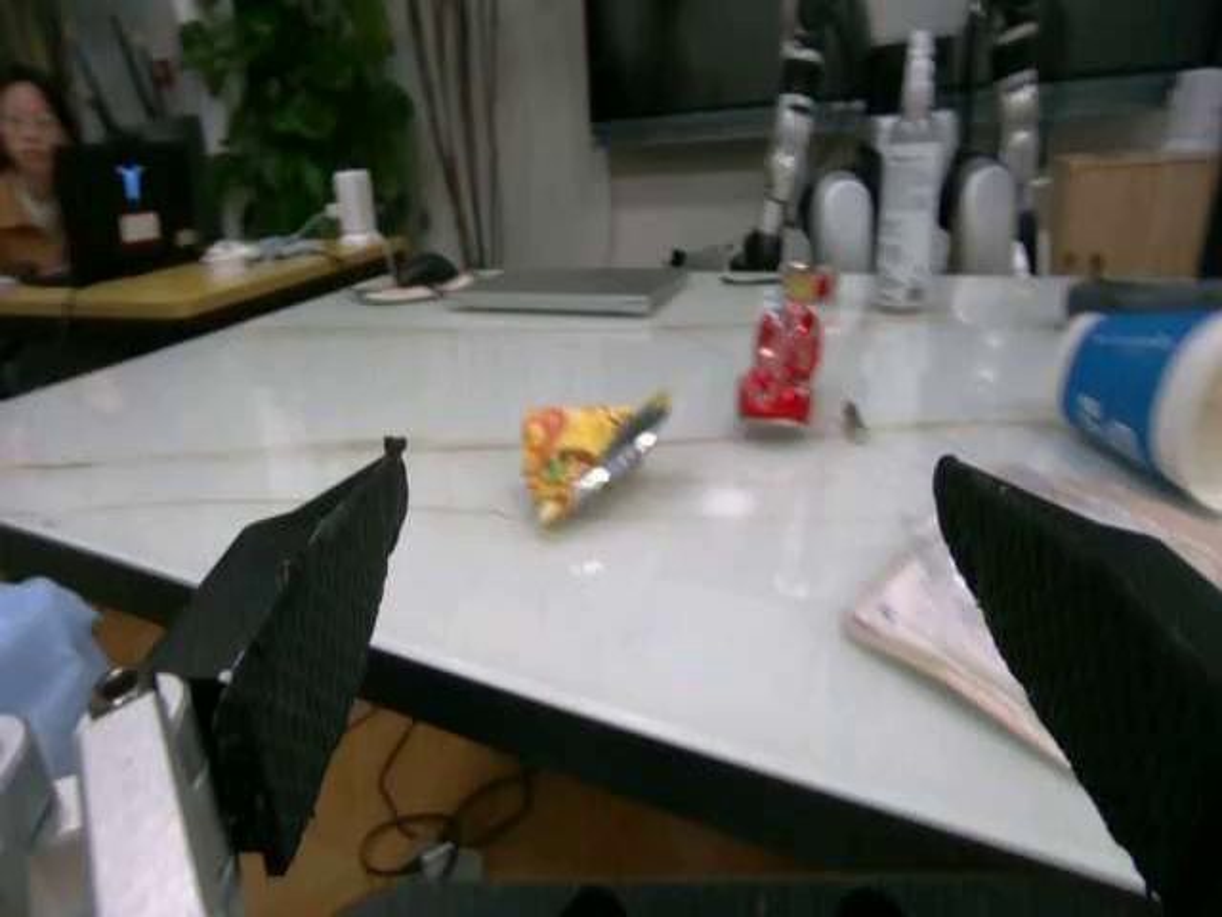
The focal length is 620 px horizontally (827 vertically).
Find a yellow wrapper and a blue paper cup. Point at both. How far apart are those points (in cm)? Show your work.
Yellow wrapper: at (566, 440), depth: about 40.1 cm
Blue paper cup: at (1138, 386), depth: about 35.3 cm
Offset across the image: about 33.3 cm
Depth offset = 40.1 - 35.3 = 4.8 cm
Distance = sqrt(offset across the image^2 + depth offset^2) = sqrt(33.3^2 + 4.8^2) = 33.6 cm
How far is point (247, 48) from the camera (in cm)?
241.7
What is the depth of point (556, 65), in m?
2.60
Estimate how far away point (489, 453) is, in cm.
48.1
